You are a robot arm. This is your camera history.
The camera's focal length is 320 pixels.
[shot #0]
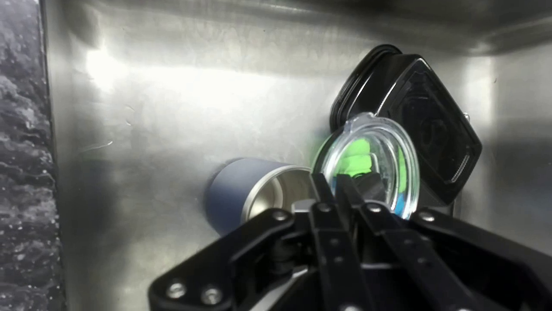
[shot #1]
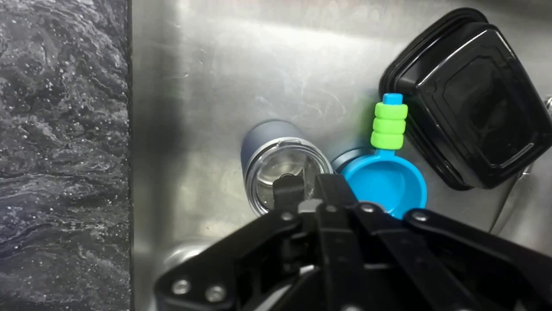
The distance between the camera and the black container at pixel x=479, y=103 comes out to three hundred sixty-eight millimetres.
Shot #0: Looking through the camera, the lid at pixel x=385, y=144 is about two hundred seven millimetres away.
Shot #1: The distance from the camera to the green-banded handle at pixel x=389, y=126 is three hundred sixty-nine millimetres.
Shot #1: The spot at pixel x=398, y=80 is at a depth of three hundred seventy-eight millimetres.
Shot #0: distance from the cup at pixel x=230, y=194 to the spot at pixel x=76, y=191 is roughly one hundred twenty-five millimetres
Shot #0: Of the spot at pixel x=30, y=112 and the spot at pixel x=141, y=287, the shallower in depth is the spot at pixel x=30, y=112.
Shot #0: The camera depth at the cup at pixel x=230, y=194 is two hundred seventy-six millimetres.
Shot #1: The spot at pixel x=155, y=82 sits three hundred sixty-six millimetres from the camera.
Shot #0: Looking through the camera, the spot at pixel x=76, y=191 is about two hundred fifty-eight millimetres away.
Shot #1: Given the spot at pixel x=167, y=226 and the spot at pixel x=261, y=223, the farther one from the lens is the spot at pixel x=167, y=226.
